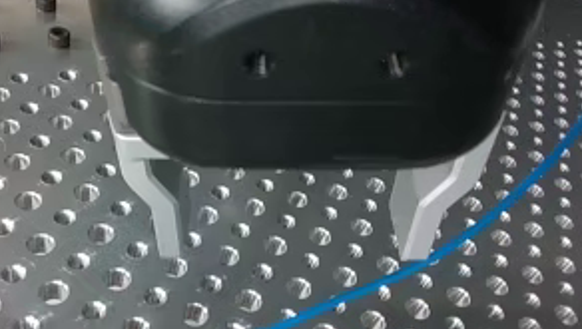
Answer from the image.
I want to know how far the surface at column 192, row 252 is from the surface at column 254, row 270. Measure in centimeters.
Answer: 2.3 cm
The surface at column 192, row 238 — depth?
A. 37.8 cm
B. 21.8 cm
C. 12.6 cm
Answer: B
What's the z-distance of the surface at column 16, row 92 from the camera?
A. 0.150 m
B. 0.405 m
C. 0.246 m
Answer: C
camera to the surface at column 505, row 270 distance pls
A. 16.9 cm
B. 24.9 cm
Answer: B
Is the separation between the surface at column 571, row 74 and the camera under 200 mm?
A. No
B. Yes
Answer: A
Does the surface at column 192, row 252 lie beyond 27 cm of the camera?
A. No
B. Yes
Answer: A
